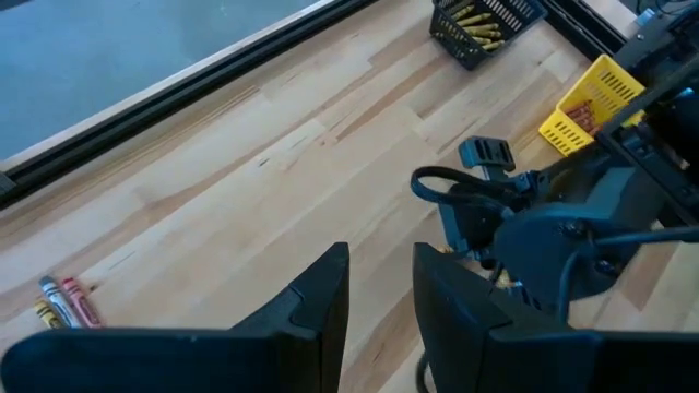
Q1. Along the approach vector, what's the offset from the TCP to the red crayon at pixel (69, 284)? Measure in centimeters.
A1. Around 17.0 cm to go.

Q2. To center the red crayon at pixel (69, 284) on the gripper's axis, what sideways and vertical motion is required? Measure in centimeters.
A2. Needs 26.2 cm left and 12.2 cm down to point at the red crayon at pixel (69, 284).

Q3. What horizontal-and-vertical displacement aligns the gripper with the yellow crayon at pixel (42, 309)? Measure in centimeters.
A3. 27.7 cm left and 13.7 cm down should do it.

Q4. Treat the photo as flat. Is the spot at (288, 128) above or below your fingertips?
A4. The spot at (288, 128) appears above the fingertips in the photo.

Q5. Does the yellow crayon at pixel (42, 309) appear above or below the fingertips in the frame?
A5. The yellow crayon at pixel (42, 309) appears below the fingertips in the frame.

